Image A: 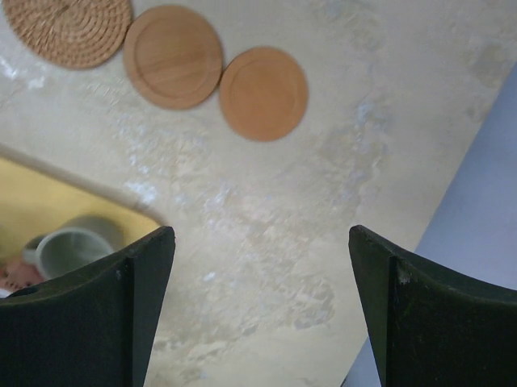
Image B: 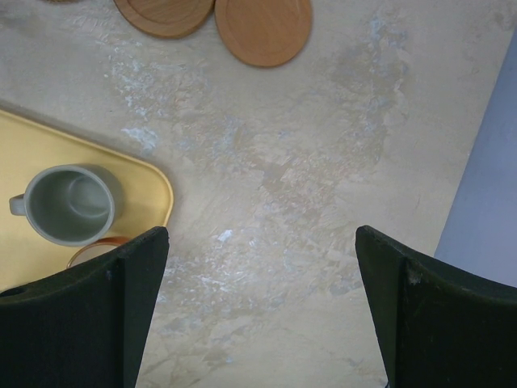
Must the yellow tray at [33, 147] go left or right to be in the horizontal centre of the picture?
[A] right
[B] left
A
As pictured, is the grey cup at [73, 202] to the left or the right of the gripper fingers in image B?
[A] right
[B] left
B
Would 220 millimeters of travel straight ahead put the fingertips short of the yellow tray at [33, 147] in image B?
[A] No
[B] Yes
A
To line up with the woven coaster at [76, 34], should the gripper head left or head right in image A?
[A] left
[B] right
A
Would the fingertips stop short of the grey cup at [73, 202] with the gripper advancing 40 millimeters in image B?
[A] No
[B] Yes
B
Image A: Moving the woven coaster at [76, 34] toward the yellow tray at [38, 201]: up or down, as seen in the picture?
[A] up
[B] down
B
